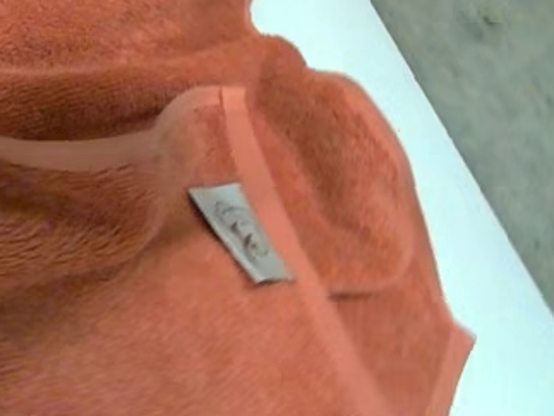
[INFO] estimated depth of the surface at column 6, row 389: 0.205 m
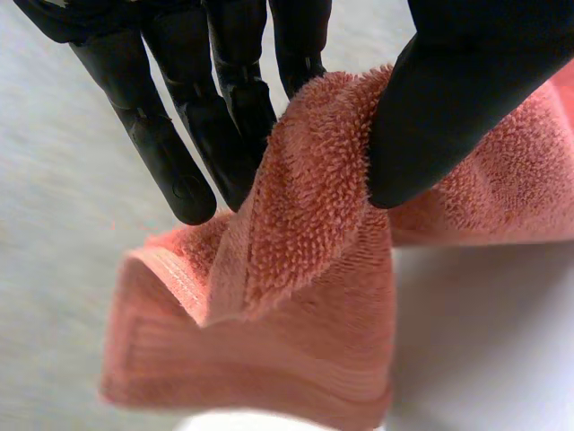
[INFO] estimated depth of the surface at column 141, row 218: 0.565 m
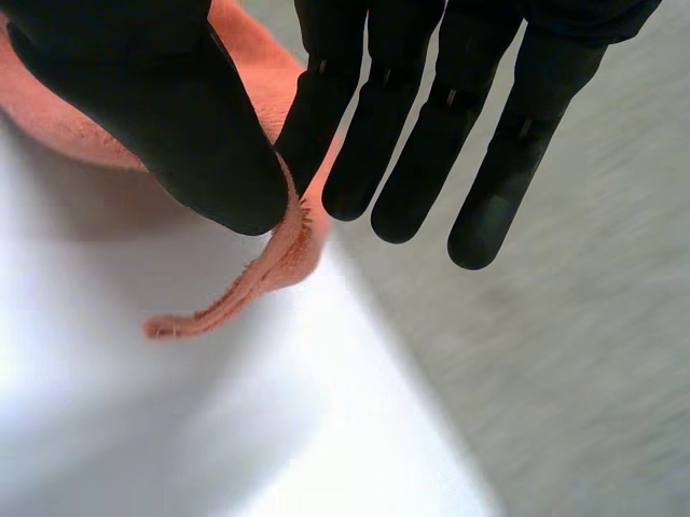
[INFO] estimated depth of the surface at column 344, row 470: 0.340 m
